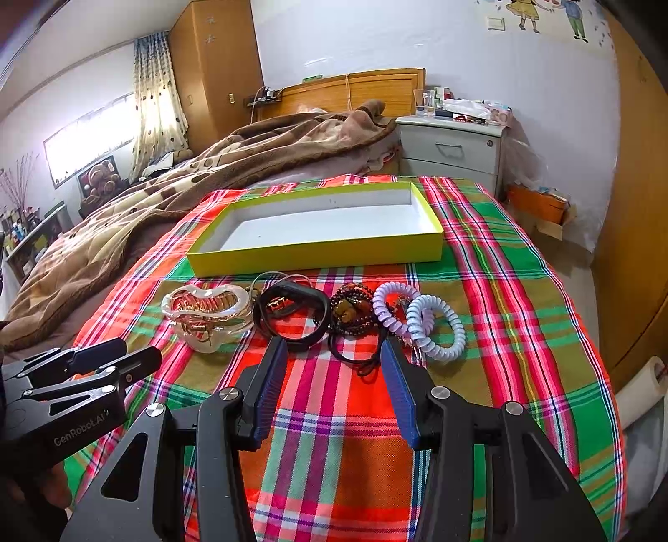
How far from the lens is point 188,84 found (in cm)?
151.4

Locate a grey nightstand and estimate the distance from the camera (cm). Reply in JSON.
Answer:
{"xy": [451, 150], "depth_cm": 76.3}

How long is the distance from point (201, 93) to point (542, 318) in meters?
2.382

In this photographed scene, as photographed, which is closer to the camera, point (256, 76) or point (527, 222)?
point (527, 222)

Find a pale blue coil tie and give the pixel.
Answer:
[436,329]

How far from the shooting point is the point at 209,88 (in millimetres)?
1430

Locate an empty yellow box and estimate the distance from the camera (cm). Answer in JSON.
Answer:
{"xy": [317, 252], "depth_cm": 24.6}

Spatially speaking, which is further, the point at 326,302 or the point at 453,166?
the point at 453,166

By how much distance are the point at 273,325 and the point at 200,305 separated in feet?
0.213

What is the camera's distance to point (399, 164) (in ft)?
3.075

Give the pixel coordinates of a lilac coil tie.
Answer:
(393,302)

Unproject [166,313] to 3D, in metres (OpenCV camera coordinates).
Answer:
(-0.145, 0.029, 0.190)

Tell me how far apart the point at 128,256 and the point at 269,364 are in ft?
1.898

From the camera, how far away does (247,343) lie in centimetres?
19.7

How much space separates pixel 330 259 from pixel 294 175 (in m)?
0.504

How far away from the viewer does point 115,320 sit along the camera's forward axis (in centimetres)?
23.5

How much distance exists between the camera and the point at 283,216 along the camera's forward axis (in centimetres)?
37.1

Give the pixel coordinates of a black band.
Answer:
(292,317)

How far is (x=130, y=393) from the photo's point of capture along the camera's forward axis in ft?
0.516

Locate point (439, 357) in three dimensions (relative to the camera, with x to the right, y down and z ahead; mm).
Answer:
(71, 51, 154)

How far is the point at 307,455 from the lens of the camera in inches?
4.84

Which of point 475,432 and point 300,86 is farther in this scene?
point 300,86
